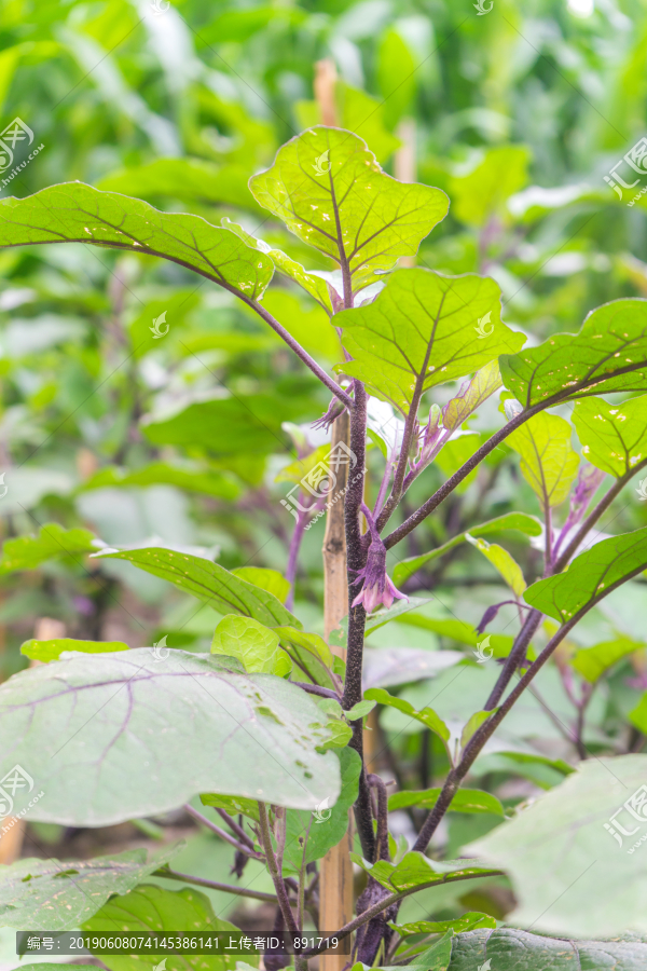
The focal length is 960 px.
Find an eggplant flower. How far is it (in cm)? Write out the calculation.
Position in the image: (375, 574)
Opposite edges: (362, 503), (377, 605)
Apparent size = √((377 - 362)² + (605 - 503)²) = 103 px
True size ≈ 7.0 cm
Distance from the camera = focal length · true size / apparent size = 960 · 7.0 / 103 = 65.2 cm
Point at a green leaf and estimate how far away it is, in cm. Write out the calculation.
Position in the image: (207, 583)
Opposite edges: (108, 548), (300, 624)
Apparent size = √((300 - 108)² + (624 - 548)²) = 206 px
True size ≈ 15.3 cm
Distance from the camera = focal length · true size / apparent size = 960 · 15.3 / 206 = 71.3 cm
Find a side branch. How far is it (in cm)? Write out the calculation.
Position in the image: (396, 900)
Opposite edges: (303, 952), (501, 870)
Apparent size = √((501 - 303)² + (952 - 870)²) = 214 px
True size ≈ 15.0 cm
Distance from the camera = focal length · true size / apparent size = 960 · 15.0 / 214 = 67.3 cm
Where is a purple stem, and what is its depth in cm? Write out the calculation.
Position in the image: (300, 352)
Opposite edges: (236, 291), (353, 407)
Apparent size = √((353 - 236)² + (407 - 291)²) = 165 px
True size ≈ 11.5 cm
Distance from the camera = focal length · true size / apparent size = 960 · 11.5 / 165 = 66.9 cm
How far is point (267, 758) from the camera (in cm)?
54.2
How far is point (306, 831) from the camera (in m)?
0.70
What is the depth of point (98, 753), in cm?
52.3
